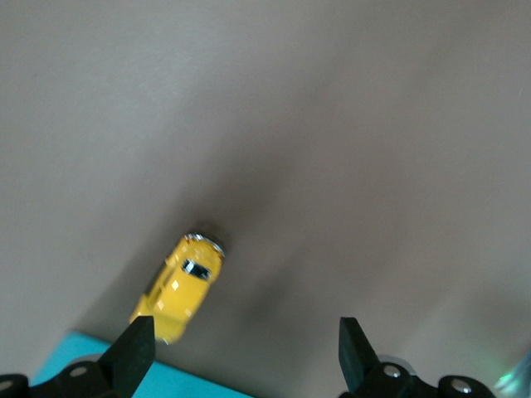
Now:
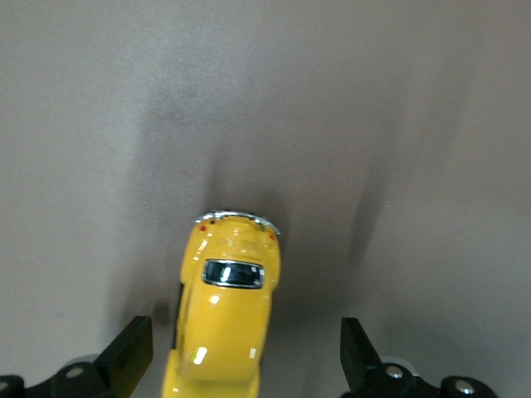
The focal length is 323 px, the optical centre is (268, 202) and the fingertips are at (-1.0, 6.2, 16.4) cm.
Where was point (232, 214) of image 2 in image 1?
[204, 239]
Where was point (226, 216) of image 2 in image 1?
[201, 239]
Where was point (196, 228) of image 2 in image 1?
[183, 240]
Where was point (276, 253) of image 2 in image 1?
[219, 265]
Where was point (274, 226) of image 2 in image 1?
[222, 252]
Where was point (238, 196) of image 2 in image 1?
[210, 229]
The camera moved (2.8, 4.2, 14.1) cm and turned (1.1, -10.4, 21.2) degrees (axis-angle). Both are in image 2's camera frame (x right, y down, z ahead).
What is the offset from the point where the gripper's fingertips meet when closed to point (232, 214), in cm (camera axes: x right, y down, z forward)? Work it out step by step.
In image 1: (204, 239)
Lens distortion: small
Corrected for the turn = (204, 239) rotated by (-1.1, 10.4, -21.2) degrees = (281, 254)
Parallax in x = 281 − 232 = 49 px
Pixels from centre = 281 − 268 = 13 px
Depth = (focal length × move right − pixels from centre × move ahead) ÷ parallax = (323 × 2.8 − 13 × 14.1) ÷ 49 = (904.4 − 183.3) ÷ 49 = 721.1 ÷ 49 = 14.7 cm
Right of the camera = (x − centre x) × depth ÷ focal length = (232 − 268) × 14.7 ÷ 323 = -1.6 cm
Down from the camera = (y − centre y) × depth ÷ focal length = (214 − 202) × 14.7 ÷ 323 = 0.5 cm
Offset = (right, down, depth) − fingertips = (-1.6, 0.5, 14.7) − (-1.0, 6.2, 16.4) = (-0.6, -5.7, -1.7) cm
Between the fingers? no
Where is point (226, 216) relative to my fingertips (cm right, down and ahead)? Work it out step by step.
In image 1: (201, 239)
Lens distortion: small
Corrected for the turn = (201, 239) rotated by (-1.1, 10.4, -21.2) degrees = (278, 255)
Parallax in x = 278 − 226 = 52 px
Pixels from centre = 278 − 268 = 10 px
Depth = (focal length × move right − pixels from centre × move ahead) ÷ parallax = (323 × 2.8 − 10 × 14.1) ÷ 52 = (904.4 − 141) ÷ 52 = 763.4 ÷ 52 = 14.7 cm
Right of the camera = (x − centre x) × depth ÷ focal length = (226 − 268) × 14.7 ÷ 323 = -1.9 cm
Down from the camera = (y − centre y) × depth ÷ focal length = (216 − 202) × 14.7 ÷ 323 = 0.6 cm
Offset = (right, down, depth) − fingertips = (-1.9, 0.6, 14.7) − (-1.0, 6.2, 16.4) = (-0.9, -5.6, -1.7) cm
Between the fingers? no
